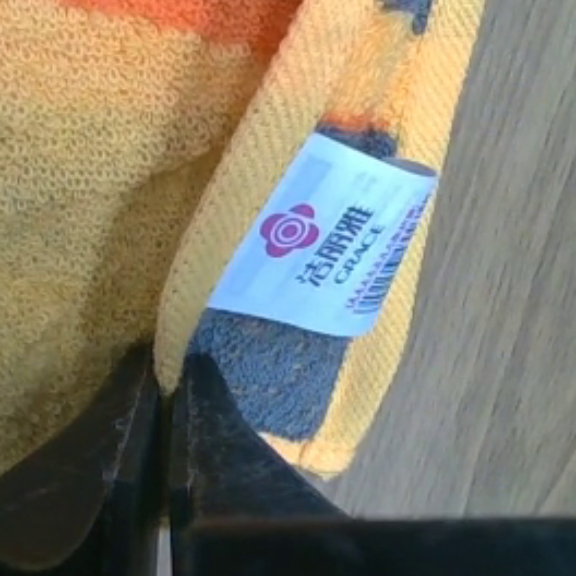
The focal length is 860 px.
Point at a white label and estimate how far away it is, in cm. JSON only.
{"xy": [321, 252], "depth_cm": 13.7}
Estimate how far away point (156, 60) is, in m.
0.129
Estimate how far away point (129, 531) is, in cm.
9.2
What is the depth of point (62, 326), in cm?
14.4
